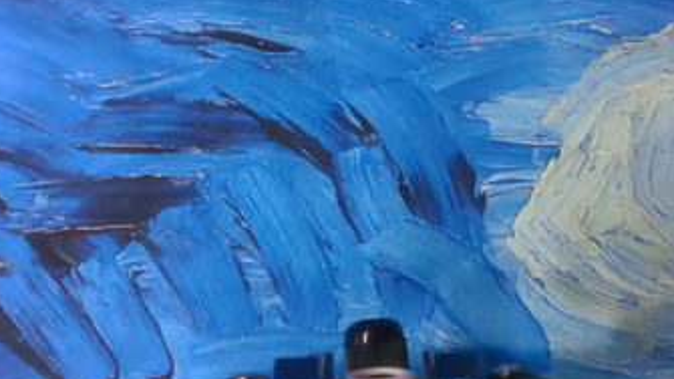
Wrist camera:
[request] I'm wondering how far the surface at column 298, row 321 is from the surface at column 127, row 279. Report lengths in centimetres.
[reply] 7.8 centimetres.
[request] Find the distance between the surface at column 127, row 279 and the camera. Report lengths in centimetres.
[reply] 41.2 centimetres.
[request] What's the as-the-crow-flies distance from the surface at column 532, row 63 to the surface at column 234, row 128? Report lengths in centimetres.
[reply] 13.9 centimetres.
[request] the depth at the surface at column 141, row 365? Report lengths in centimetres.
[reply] 41.2 centimetres.
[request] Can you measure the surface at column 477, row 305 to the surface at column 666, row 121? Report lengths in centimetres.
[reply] 12.0 centimetres.
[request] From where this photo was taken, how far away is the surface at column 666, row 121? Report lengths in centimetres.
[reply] 40.8 centimetres.
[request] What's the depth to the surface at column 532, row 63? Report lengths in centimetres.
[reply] 41.0 centimetres.
